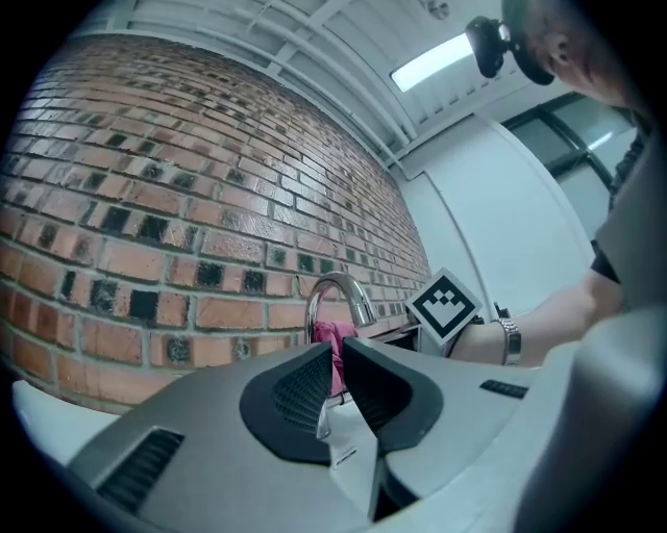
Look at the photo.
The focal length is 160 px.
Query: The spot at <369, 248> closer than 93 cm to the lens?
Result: yep
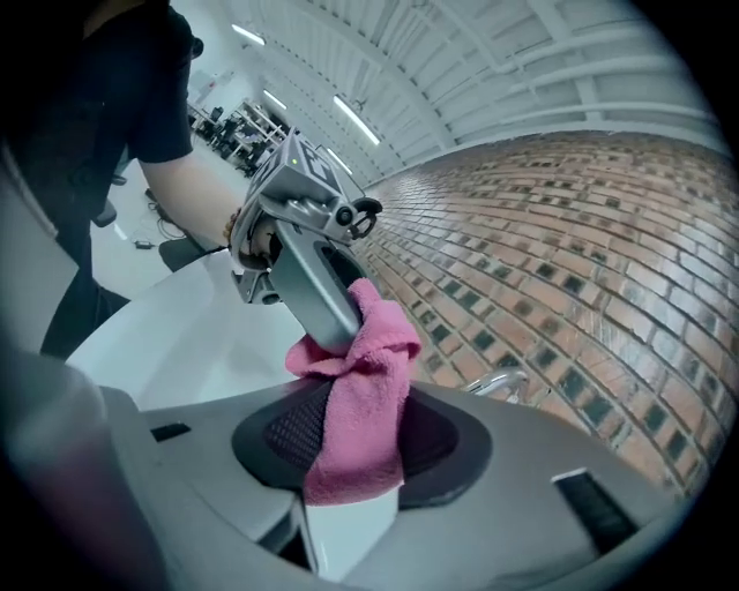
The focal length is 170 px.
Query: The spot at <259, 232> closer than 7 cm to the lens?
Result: nope
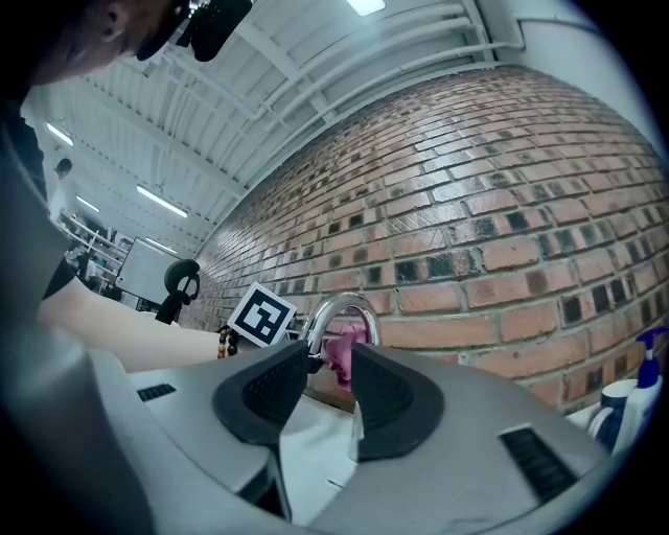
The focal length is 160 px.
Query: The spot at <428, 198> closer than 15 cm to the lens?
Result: nope
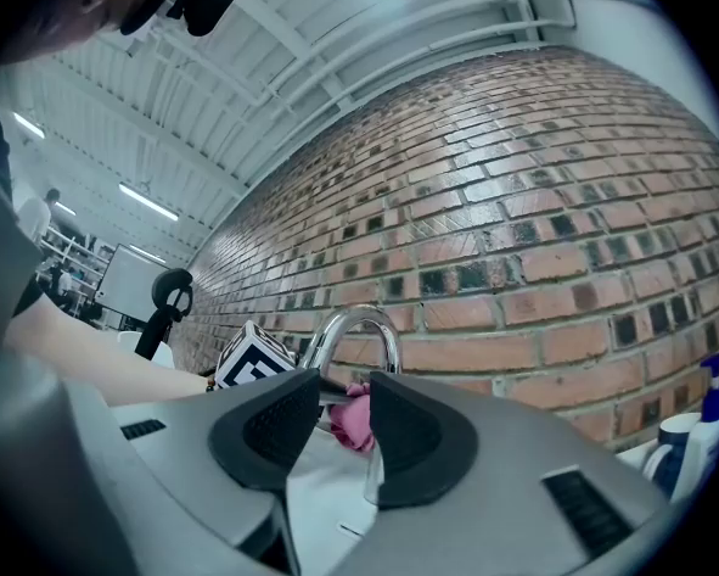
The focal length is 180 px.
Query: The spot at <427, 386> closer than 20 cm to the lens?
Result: yep
